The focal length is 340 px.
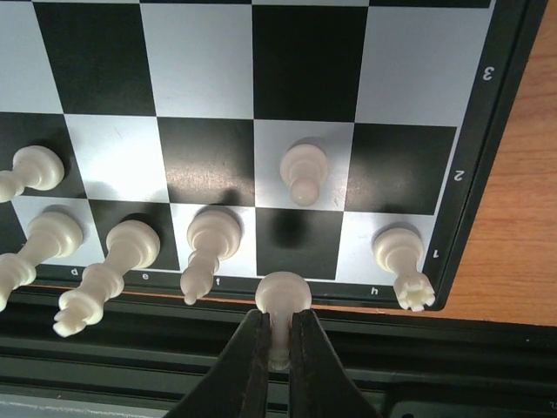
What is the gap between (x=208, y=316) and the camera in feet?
0.669

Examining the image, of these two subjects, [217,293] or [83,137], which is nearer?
[83,137]

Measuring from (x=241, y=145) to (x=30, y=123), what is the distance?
0.236 ft

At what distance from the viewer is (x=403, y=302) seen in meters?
0.104

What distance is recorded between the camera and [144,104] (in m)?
0.108

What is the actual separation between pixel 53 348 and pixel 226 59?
7.90 inches

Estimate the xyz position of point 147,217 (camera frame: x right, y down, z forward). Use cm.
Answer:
(-5.0, 0.3, 12.8)

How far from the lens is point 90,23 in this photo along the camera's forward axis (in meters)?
0.097

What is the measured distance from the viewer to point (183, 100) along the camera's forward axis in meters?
0.106

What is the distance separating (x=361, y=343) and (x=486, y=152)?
0.439ft

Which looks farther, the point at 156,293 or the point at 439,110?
the point at 156,293

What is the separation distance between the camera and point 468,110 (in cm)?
10.1

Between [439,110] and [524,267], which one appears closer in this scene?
[439,110]

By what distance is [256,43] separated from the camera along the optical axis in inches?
3.82

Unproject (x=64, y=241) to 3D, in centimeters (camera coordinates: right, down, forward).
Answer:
(-8.1, 1.3, 12.7)

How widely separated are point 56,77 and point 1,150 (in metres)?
0.038

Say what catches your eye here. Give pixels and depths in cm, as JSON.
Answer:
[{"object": "cream pawn", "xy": [303, 174], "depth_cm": 10.1}, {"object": "cream rook", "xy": [405, 266], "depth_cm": 11.2}, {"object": "empty dark square", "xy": [296, 237], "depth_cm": 12.8}, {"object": "board", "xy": [200, 61], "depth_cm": 10.0}]

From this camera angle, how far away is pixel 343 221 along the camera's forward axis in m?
0.123
